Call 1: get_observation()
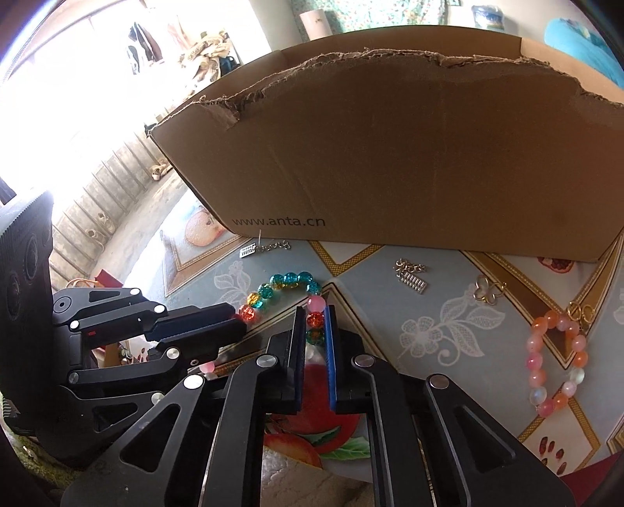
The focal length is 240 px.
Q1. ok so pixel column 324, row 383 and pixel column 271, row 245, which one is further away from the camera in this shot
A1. Pixel column 271, row 245.

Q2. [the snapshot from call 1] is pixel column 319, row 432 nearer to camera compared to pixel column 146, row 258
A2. Yes.

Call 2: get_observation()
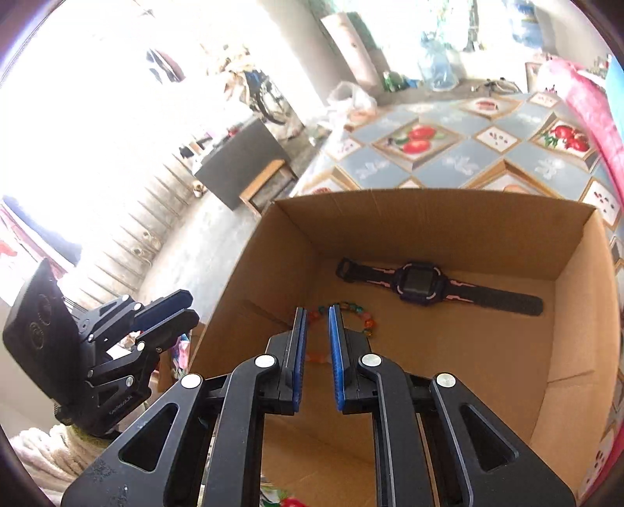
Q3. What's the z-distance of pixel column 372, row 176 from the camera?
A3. About 33.9 cm.

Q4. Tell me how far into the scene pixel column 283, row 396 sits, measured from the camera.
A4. About 6.8 cm.

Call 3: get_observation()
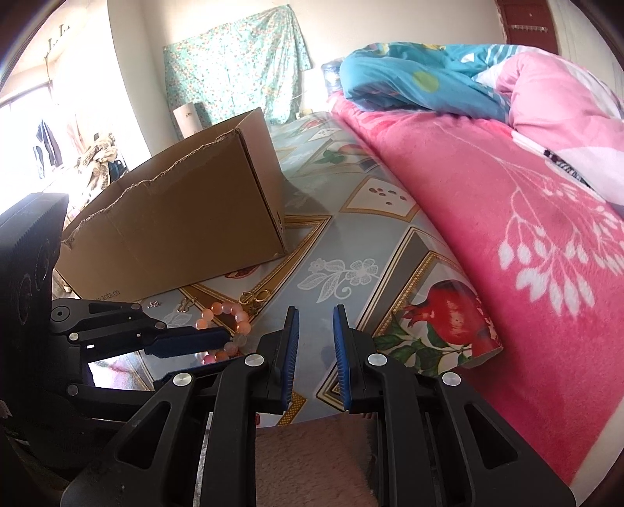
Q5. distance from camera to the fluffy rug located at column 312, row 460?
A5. About 10.1 cm.

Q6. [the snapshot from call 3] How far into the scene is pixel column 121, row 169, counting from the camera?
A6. About 153.2 cm.

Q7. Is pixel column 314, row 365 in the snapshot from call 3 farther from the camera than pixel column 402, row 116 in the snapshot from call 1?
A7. Yes.

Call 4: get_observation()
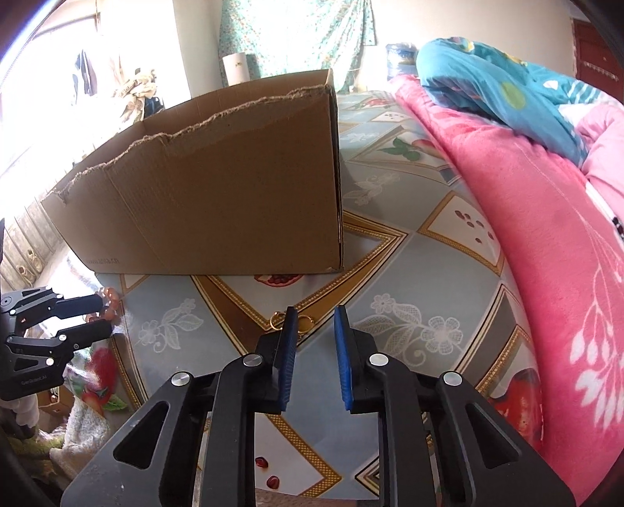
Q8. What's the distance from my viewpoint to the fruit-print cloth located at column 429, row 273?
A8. About 14.8 cm.

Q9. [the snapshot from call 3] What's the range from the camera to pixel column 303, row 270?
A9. About 20.8 cm.

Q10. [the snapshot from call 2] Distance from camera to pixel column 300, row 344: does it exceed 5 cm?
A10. Yes.

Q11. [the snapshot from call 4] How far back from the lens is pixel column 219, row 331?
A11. About 13.5 cm.

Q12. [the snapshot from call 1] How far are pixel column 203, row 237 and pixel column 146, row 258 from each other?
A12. About 9.8 cm.

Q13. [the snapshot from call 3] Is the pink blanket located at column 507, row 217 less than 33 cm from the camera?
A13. Yes.

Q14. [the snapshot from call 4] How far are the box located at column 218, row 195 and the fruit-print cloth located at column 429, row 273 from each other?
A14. About 13.6 cm.

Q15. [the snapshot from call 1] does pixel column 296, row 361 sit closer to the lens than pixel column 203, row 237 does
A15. Yes.

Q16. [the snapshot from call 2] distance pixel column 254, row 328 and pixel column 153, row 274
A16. About 217.7 cm.

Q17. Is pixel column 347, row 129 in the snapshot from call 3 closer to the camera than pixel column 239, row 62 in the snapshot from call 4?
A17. Yes.

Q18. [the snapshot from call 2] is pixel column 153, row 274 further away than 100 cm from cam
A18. Yes.

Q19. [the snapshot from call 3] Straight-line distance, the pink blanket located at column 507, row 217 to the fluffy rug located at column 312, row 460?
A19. About 21.6 cm.

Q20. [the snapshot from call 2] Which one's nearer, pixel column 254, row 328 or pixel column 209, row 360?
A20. Pixel column 209, row 360.

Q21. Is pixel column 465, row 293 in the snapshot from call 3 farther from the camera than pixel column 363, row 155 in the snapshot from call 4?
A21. No.

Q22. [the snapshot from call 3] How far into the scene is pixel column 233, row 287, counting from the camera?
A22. About 22.0 cm.

